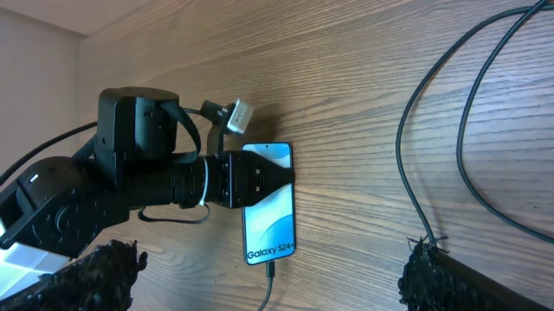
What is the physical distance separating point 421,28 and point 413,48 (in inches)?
0.85

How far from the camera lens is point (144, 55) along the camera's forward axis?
0.634 metres

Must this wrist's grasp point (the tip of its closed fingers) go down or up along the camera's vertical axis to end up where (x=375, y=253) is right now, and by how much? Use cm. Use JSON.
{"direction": "down", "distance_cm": 8.4}

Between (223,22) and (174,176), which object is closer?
(174,176)

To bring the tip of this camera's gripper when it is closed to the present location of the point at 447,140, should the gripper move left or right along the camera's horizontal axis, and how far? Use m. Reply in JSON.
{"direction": "right", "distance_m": 0.180}

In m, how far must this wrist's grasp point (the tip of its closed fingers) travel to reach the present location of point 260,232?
0.283

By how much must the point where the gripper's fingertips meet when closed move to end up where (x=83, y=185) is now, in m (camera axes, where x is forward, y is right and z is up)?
(0.142, -0.162, 0.008)

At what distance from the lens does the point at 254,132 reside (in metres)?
0.443

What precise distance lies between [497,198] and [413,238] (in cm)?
9.0

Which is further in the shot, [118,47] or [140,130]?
[118,47]

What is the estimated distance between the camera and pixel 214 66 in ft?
1.626

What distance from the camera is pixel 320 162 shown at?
14.77 inches

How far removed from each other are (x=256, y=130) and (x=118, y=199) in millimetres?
228

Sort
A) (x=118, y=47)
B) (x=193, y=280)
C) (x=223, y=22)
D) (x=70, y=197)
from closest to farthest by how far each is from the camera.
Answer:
1. (x=70, y=197)
2. (x=223, y=22)
3. (x=193, y=280)
4. (x=118, y=47)

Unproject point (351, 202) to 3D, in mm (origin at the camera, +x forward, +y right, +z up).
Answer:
(350, 96, -60)

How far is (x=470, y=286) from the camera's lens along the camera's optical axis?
0.066 m

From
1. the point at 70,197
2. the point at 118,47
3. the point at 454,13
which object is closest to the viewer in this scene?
the point at 70,197

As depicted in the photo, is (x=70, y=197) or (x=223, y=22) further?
(x=223, y=22)

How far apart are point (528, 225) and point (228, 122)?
1.035ft

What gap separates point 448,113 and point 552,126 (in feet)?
0.260

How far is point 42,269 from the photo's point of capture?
229 mm

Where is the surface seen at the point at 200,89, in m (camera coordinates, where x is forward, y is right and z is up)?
(0.518, -0.137, 0.120)

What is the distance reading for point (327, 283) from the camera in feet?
1.212

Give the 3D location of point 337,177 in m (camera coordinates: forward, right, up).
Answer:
(0.361, 0.080, -0.030)

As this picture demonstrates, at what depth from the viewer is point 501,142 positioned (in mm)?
263

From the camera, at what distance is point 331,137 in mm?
366

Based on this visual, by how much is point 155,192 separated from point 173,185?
19 mm
